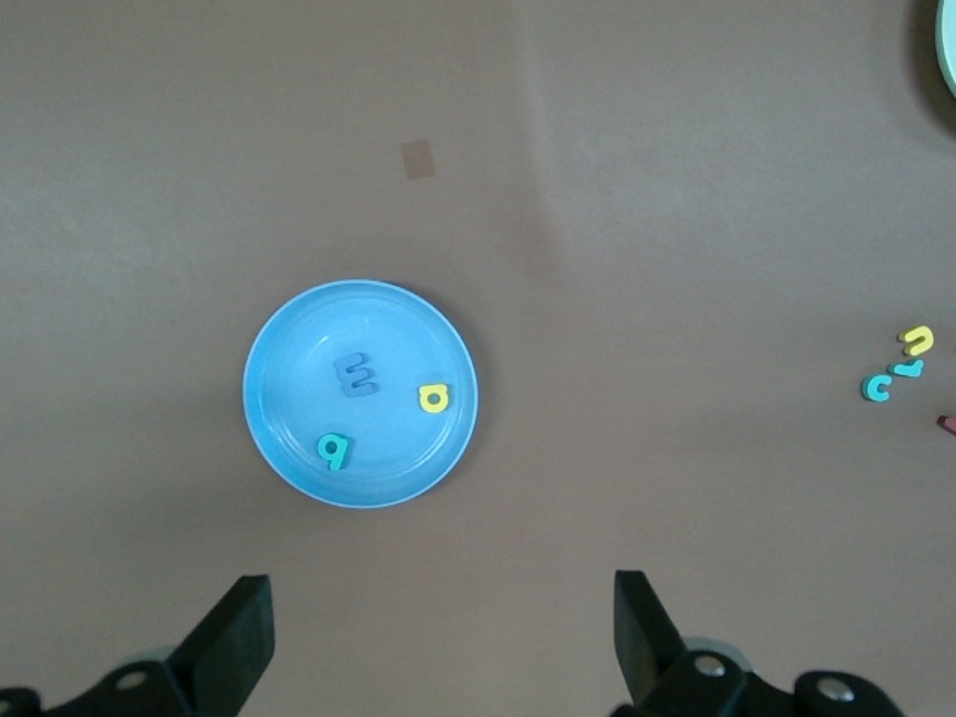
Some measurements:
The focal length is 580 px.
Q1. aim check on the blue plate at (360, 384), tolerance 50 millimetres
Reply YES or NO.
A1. NO

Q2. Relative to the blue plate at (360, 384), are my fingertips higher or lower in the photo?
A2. The fingertips are lower in the photo.

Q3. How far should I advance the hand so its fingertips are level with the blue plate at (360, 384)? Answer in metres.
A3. Close to 0.346 metres.

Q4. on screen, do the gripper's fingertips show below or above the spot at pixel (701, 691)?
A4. In the photo, the gripper's fingertips are above the spot at pixel (701, 691).

